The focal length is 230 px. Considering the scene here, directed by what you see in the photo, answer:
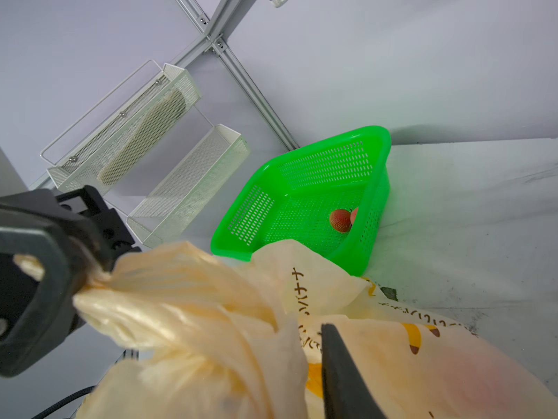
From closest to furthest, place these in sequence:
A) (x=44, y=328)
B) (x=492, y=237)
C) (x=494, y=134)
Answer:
(x=44, y=328) < (x=492, y=237) < (x=494, y=134)

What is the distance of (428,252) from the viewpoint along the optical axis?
0.990ft

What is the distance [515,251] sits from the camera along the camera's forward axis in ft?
0.786

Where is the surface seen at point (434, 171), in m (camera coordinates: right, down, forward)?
(0.256, -0.058, 0.369)

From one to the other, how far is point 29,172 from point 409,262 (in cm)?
75.8

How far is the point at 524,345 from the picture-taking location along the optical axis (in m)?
0.198

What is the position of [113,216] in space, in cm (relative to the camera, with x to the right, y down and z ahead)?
(-10.9, 0.4, 16.4)

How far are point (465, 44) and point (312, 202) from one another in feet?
1.162

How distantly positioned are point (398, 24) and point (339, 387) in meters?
0.428

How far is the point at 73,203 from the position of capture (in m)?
0.151

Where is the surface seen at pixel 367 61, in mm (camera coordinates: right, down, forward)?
(160, -248, 405)

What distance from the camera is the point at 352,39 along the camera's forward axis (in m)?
0.394

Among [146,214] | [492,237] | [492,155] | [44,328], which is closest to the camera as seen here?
[44,328]

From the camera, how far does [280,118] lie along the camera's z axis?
76.5 cm

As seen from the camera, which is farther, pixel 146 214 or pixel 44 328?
pixel 146 214

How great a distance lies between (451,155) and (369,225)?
0.186m

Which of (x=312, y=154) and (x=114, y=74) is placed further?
(x=114, y=74)

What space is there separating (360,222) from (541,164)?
0.237 m

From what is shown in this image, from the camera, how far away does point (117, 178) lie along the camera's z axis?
51.4 centimetres

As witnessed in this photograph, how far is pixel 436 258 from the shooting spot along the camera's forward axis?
0.949 feet

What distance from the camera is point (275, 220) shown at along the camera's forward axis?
59.4 cm

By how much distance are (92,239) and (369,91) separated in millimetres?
498

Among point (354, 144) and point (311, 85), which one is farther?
point (311, 85)
